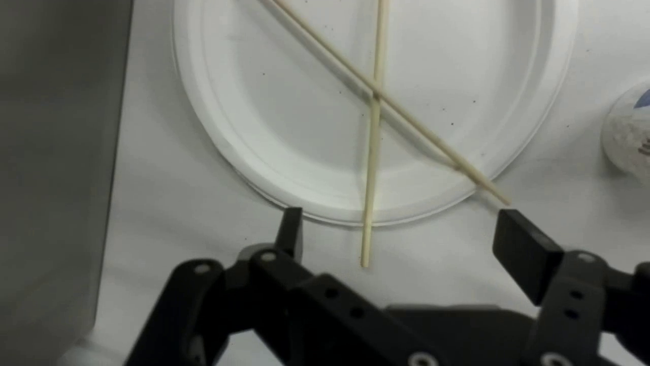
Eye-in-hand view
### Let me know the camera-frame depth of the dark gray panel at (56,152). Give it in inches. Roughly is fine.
9

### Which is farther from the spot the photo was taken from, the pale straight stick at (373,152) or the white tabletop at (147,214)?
white tabletop

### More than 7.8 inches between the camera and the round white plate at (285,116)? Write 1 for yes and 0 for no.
1

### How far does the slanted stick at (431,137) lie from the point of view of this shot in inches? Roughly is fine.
9

